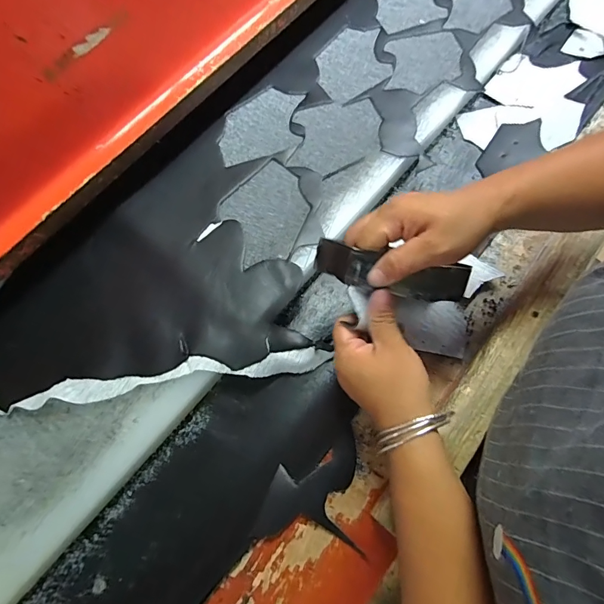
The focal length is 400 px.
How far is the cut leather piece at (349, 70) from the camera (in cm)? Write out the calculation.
Endpoints: (317, 65), (379, 29)
True size ≈ 9.9 cm
Size in the image = √((379 − 317)² + (65 − 29)²) = 72 px
Distance = focal length × true size ÷ size in the image = 400 × 9.9 ÷ 72 = 55.0 cm
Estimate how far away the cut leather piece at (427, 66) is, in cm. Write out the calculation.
Endpoints: (384, 49), (461, 50)
True size ≈ 10.6 cm
Size in the image = √((461 − 384)² + (50 − 49)²) = 77 px
Distance = focal length × true size ÷ size in the image = 400 × 10.6 ÷ 77 = 55.1 cm
